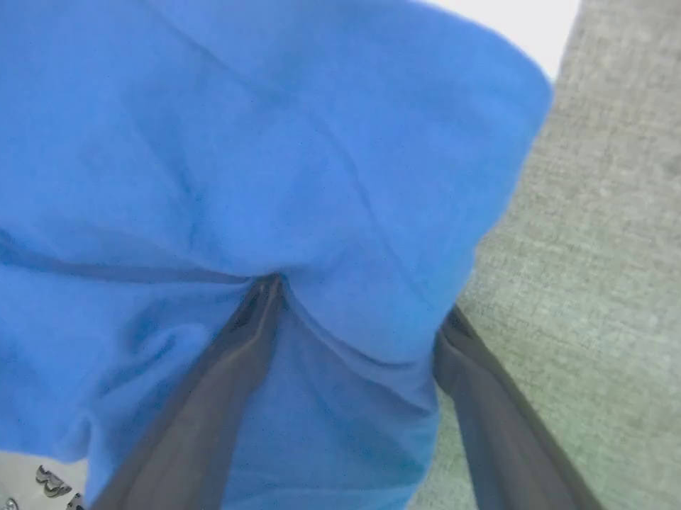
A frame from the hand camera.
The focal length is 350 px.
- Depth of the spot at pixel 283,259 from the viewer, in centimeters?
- 8.7 centimeters
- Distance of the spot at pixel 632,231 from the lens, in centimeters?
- 7.8 centimeters
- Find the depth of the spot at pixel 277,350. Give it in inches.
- 3.7 inches
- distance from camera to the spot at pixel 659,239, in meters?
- 0.077 meters
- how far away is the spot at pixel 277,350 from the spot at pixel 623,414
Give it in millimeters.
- 87 millimeters
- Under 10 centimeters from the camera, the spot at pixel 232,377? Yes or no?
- yes
